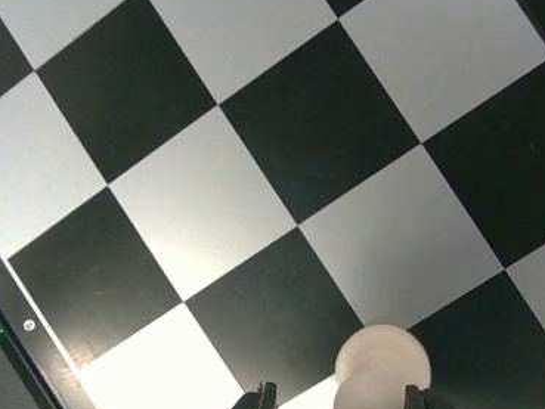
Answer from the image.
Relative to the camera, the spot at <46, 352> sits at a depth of 14.0 cm.
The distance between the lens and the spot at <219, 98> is 12.8 cm.
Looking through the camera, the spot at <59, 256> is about 13.8 cm away.
